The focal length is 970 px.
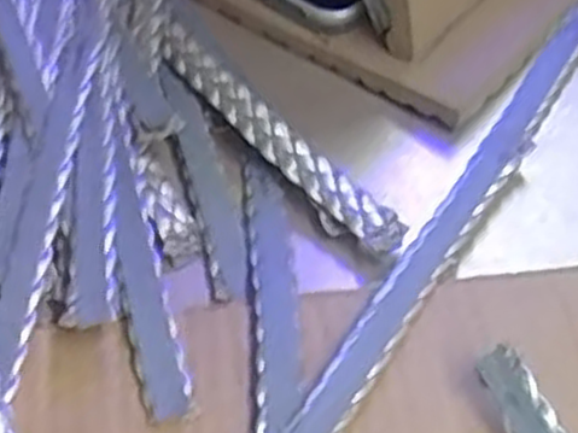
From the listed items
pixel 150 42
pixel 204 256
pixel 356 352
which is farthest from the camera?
pixel 150 42

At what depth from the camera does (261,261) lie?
28.4cm

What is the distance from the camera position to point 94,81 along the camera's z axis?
11.89 inches

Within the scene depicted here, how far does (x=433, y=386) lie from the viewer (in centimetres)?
26.0

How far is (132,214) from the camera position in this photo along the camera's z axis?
0.279 m

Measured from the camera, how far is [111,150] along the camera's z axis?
29.1 centimetres

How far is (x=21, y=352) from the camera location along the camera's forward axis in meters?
0.263

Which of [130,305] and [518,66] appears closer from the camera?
[130,305]

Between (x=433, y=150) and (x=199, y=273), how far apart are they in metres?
0.090

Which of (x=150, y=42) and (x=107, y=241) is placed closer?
(x=107, y=241)

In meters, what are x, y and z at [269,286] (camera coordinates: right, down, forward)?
(-0.005, 0.020, 0.276)

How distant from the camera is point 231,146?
0.318 meters

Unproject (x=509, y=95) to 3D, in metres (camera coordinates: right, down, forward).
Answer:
(0.076, -0.041, 0.332)

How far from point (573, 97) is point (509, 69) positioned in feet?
0.079

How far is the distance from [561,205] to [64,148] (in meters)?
0.154

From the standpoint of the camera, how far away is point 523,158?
1.005ft

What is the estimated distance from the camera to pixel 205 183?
30.4 centimetres

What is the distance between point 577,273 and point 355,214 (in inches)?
2.66

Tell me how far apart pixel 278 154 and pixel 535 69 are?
4.09 inches

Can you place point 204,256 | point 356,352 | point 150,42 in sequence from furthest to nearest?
point 150,42, point 204,256, point 356,352

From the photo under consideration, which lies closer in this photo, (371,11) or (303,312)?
(303,312)

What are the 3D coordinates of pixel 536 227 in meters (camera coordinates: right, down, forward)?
(0.076, 0.003, 0.299)
